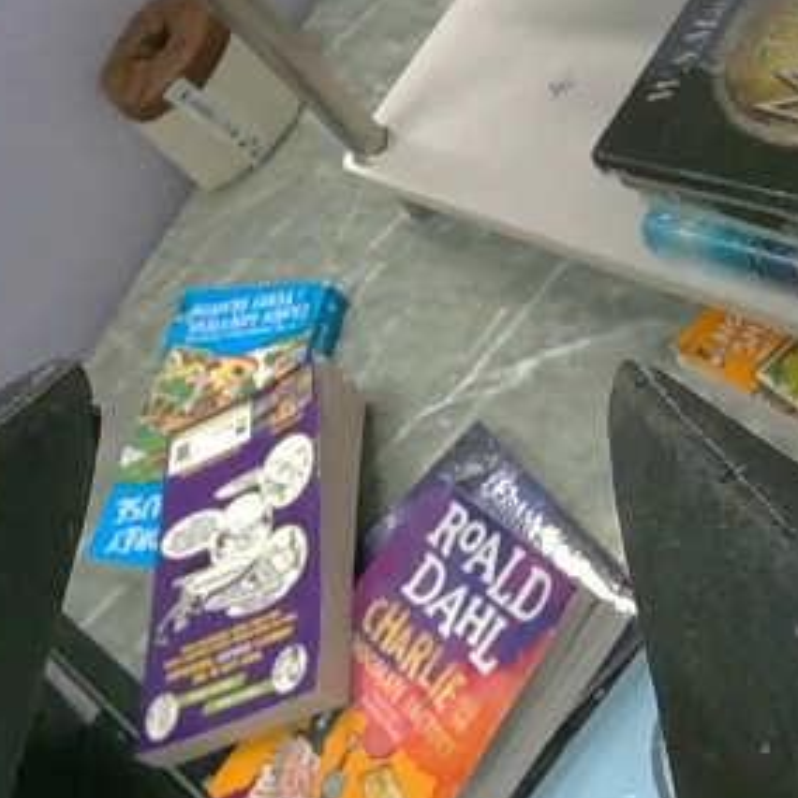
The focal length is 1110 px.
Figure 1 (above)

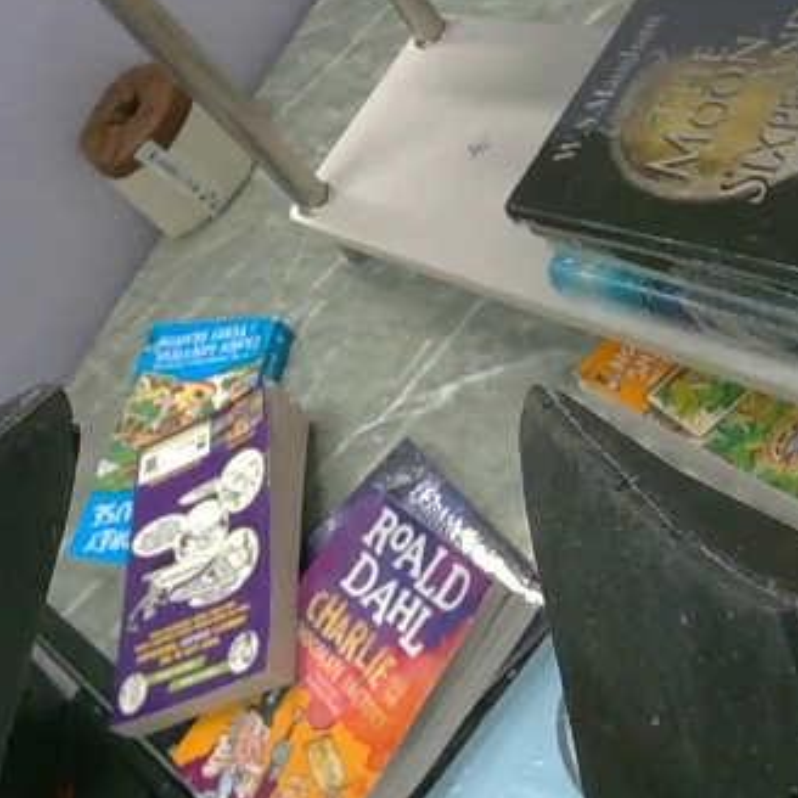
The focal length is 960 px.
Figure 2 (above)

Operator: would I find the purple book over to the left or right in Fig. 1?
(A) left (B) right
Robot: A
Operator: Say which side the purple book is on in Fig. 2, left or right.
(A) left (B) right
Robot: A
